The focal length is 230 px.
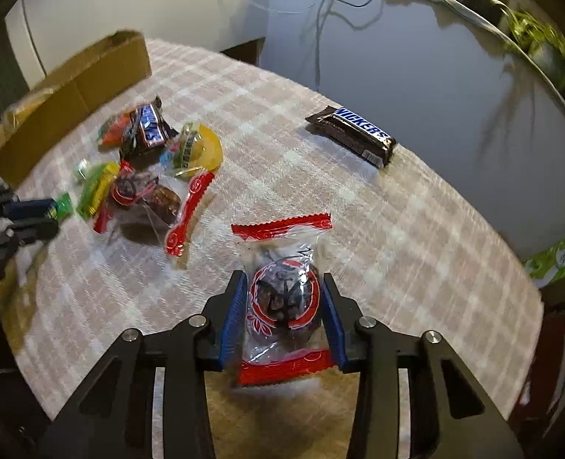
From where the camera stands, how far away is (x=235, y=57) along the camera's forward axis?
628 millimetres

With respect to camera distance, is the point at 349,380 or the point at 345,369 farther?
the point at 349,380

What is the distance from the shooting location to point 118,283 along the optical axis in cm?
11.9

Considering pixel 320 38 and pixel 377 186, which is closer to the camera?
pixel 377 186

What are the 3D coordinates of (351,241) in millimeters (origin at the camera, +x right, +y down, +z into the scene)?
(45, 8, 146)

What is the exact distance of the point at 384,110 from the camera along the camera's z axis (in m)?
0.522

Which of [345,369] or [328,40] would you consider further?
[328,40]

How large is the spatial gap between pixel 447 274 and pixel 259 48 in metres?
0.837

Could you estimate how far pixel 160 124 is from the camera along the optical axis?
0.155 metres

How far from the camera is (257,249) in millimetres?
120

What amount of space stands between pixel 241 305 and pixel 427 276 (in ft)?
0.430

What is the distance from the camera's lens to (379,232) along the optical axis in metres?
0.150

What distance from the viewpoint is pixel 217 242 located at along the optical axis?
0.138 m

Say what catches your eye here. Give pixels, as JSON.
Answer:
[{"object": "red-ended clear packet", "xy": [282, 301]}]

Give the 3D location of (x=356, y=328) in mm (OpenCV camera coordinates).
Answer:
(27, 37, 76)

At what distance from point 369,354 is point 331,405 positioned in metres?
0.073

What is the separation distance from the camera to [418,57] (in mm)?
344

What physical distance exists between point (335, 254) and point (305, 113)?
5.33 inches
